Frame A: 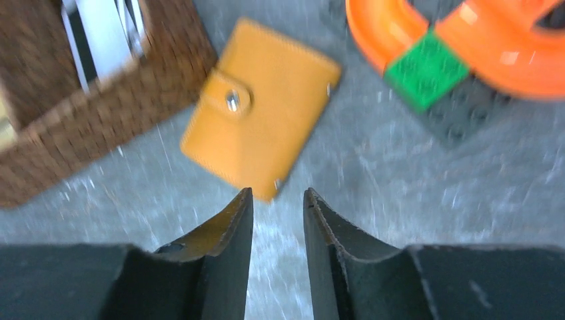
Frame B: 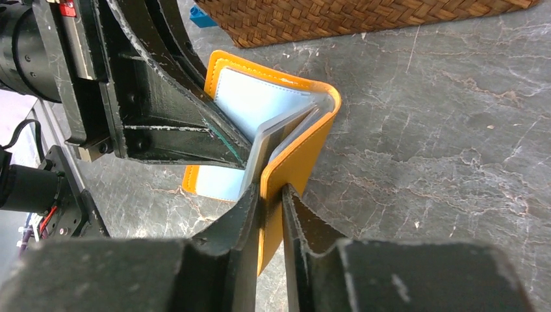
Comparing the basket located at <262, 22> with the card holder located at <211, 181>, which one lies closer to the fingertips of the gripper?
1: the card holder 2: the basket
1
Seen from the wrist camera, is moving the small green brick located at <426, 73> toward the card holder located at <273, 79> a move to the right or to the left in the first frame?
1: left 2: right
1
